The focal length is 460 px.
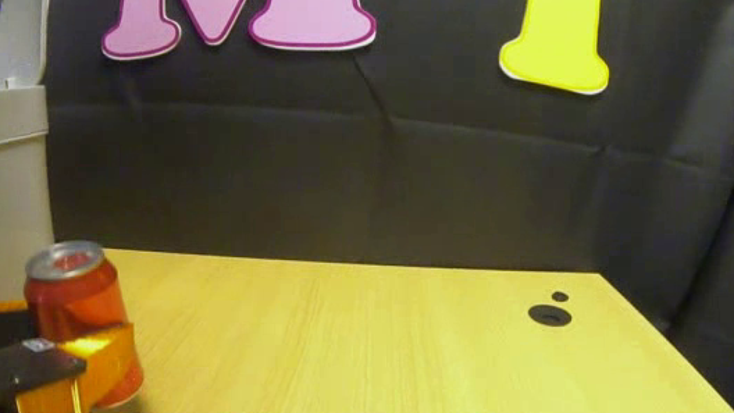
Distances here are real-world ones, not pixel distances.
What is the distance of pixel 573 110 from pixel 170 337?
0.550 m

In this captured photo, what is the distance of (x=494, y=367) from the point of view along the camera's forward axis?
0.379 metres

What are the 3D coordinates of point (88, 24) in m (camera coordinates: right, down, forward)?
(-0.344, -0.278, 0.437)

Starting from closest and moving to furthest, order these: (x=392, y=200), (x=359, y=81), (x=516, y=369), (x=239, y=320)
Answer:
(x=516, y=369) → (x=239, y=320) → (x=359, y=81) → (x=392, y=200)

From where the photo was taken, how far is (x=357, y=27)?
0.459 meters

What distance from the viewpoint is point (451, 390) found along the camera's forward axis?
344 mm

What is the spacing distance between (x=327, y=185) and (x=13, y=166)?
1.201ft

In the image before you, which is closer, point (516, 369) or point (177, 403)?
point (177, 403)

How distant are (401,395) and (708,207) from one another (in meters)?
0.597

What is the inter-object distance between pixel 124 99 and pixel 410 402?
0.504 metres

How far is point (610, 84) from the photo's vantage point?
49.3 cm

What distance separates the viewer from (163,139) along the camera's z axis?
0.512 metres

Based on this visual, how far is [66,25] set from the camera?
434 millimetres

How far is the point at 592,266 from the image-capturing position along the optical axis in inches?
23.71

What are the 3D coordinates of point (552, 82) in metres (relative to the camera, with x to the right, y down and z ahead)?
(0.225, -0.177, 0.490)

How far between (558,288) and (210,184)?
48.8 centimetres

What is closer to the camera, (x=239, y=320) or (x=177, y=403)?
(x=177, y=403)

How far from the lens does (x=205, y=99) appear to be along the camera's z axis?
49.1cm

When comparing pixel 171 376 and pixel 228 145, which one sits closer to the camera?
pixel 171 376

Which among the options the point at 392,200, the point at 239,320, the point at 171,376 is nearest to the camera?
the point at 171,376

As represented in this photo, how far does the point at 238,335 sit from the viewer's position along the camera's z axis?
1.335ft

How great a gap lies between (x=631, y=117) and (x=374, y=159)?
35.5 cm

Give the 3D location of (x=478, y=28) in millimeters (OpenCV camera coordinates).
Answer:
(129, -237, 466)
